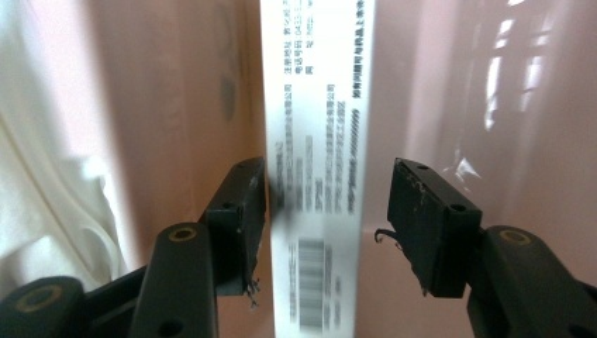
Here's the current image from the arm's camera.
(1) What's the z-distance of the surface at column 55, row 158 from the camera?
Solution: 0.190 m
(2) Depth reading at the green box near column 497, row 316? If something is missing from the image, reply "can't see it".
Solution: can't see it
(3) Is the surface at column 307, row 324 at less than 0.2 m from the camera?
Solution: yep
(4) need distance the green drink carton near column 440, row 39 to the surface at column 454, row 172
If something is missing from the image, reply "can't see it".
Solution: can't see it
